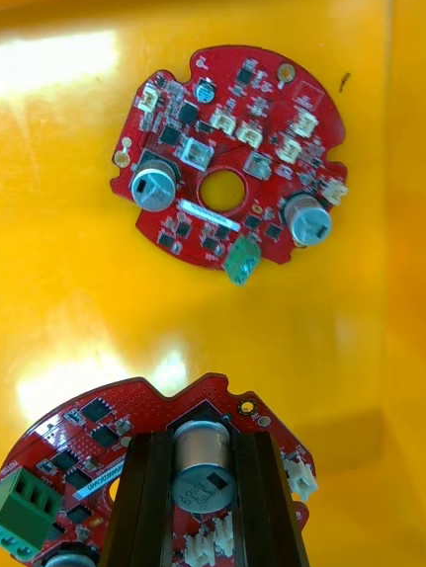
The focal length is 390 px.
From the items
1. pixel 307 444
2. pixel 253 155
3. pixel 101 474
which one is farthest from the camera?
pixel 307 444

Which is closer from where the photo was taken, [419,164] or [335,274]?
[419,164]

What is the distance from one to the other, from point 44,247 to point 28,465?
0.291ft

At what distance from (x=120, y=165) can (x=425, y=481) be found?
212 millimetres

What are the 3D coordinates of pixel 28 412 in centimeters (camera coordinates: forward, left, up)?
(20.6, 9.8, -6.8)

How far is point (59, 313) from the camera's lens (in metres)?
0.183

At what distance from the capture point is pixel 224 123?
0.139 metres

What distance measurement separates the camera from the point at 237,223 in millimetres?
167

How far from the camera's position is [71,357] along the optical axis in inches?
7.64

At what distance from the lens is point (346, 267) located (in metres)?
0.190

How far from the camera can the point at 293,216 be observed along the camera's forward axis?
15.3cm

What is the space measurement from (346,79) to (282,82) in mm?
34

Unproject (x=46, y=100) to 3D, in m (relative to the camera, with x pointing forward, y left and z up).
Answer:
(0.142, 0.063, 0.070)

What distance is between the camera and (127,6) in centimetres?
13.2

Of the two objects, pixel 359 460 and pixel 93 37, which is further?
pixel 359 460

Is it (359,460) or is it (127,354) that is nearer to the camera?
(127,354)

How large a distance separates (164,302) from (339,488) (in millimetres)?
160

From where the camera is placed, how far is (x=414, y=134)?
5.93 inches

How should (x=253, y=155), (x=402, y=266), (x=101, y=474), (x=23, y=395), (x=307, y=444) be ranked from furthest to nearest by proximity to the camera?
(x=307, y=444)
(x=23, y=395)
(x=402, y=266)
(x=253, y=155)
(x=101, y=474)

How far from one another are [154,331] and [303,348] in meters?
0.079

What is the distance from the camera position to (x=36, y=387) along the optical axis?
7.86 inches

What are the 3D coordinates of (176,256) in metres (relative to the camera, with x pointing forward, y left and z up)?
(0.175, 0.016, 0.012)

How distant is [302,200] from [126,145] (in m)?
0.073
